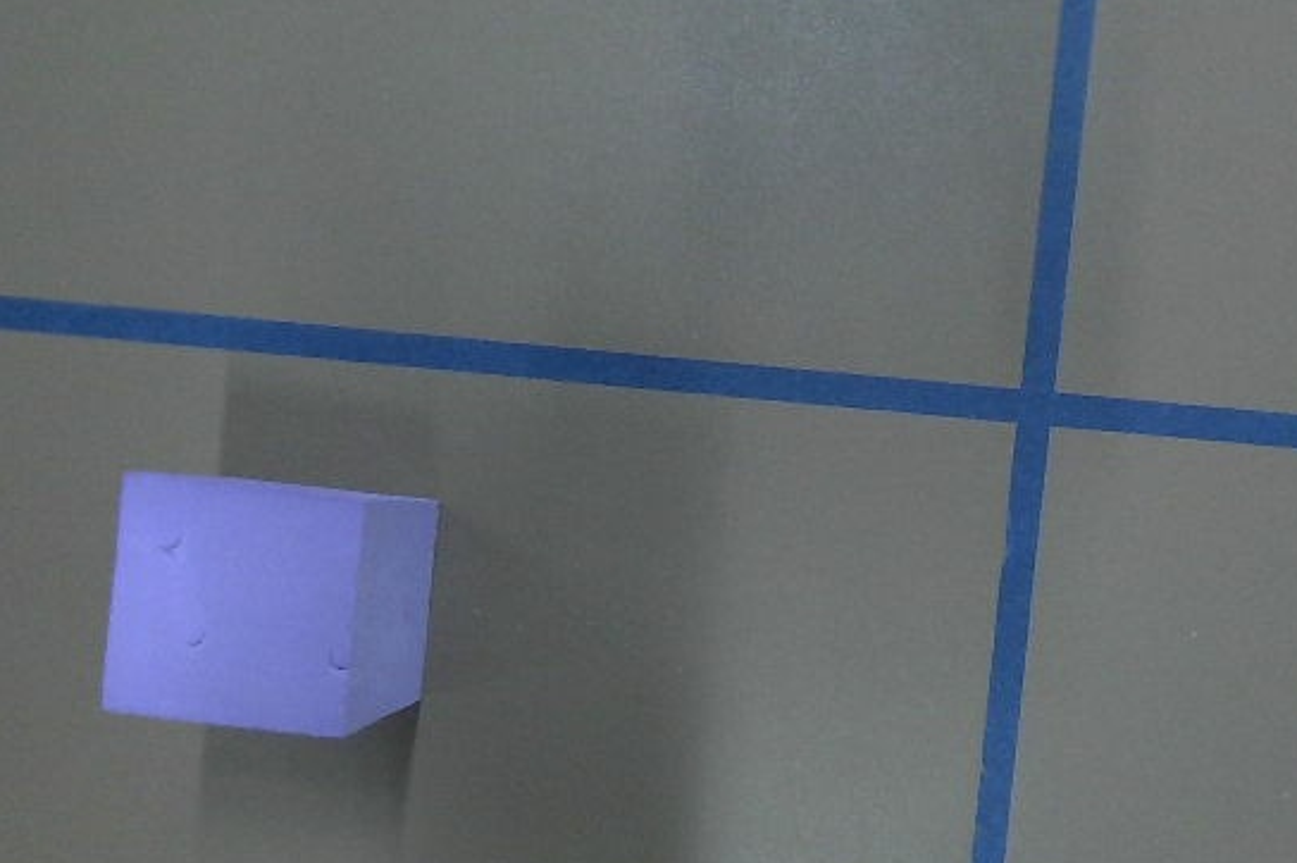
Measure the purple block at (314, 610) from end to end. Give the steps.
True size ≈ 7.9 cm
Opposite edges: (113, 590), (424, 622)
Size in the image = √((424 - 113)² + (622 - 590)²) = 313 px
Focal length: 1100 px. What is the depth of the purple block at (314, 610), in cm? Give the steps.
Distance from the camera = focal length · true size / size in the image = 1100 · 7.9 / 313 = 27.8 cm
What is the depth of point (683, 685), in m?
0.33
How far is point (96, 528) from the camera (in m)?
0.33
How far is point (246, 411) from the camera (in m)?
0.33
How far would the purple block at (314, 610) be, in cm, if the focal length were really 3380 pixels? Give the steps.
Distance from the camera = focal length · true size / size in the image = 3380 · 7.9 / 313 = 85.3 cm
